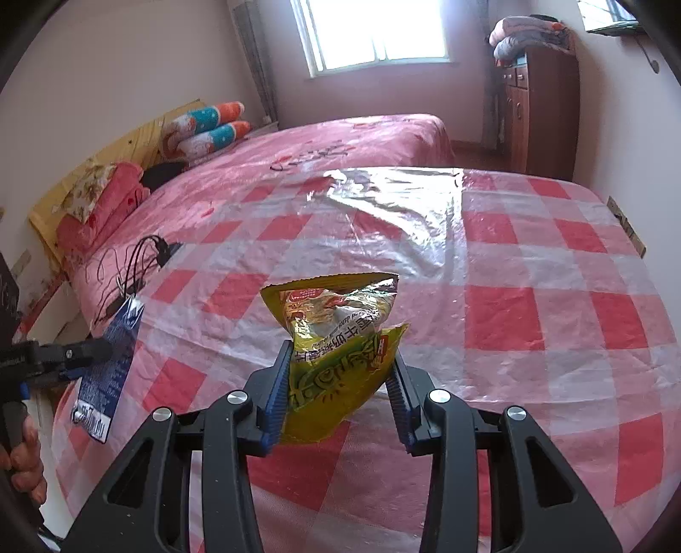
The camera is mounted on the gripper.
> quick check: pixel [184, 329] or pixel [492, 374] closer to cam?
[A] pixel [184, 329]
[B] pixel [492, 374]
B
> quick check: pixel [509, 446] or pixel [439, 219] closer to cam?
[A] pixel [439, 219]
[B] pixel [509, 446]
B
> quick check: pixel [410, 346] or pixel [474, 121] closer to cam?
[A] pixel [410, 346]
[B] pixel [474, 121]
A
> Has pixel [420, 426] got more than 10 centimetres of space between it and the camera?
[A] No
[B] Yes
A
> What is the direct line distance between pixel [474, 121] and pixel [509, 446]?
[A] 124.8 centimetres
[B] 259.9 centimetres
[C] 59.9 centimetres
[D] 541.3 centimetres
B
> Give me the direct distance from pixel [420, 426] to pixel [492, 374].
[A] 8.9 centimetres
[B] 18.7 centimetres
A
